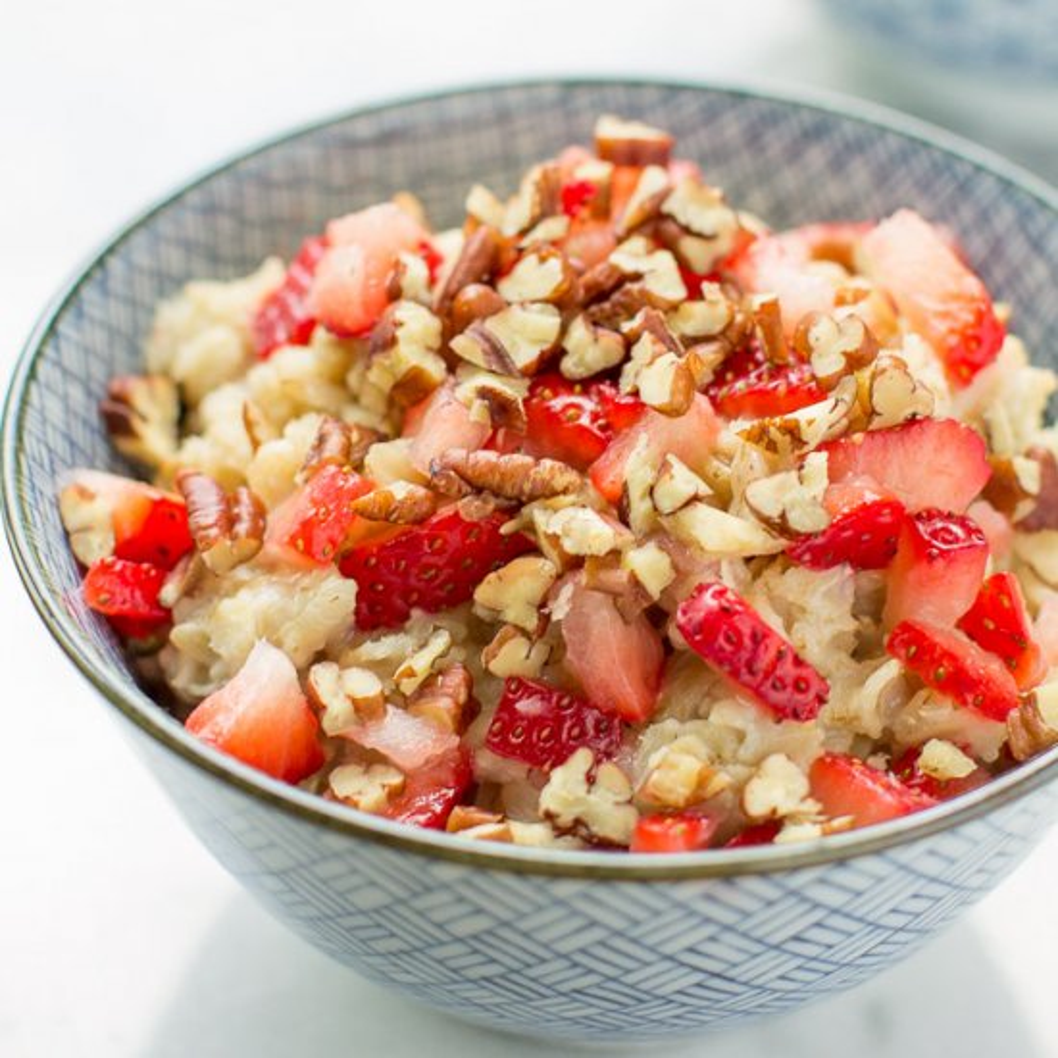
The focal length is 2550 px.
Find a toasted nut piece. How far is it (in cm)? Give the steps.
Position in the image: (504, 474)
Opposite edges: (431, 466), (581, 483)
Size in the image = √((581 − 431)² + (483 − 466)²) = 151 px
Physical size ≈ 1.9 cm
Depth = focal length × physical size / size in the image = 2550 × 1.9 / 151 = 32.1 cm
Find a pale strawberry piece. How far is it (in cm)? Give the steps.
Position in the image: (933, 293)
Opposite edges: (881, 222), (987, 364)
Size in the image = √((987 − 881)² + (364 − 222)²) = 177 px
Physical size ≈ 2.5 cm
Depth = focal length × physical size / size in the image = 2550 × 2.5 / 177 = 36.0 cm
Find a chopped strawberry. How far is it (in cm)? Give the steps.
Position in the image: (428, 566)
Opposite edges: (356, 595), (520, 533)
Size in the image = √((520 − 356)² + (595 − 533)²) = 175 px
Physical size ≈ 2.3 cm
Depth = focal length × physical size / size in the image = 2550 × 2.3 / 175 = 33.5 cm
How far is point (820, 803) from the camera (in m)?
0.310
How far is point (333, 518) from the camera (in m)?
0.332
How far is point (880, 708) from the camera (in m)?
0.321
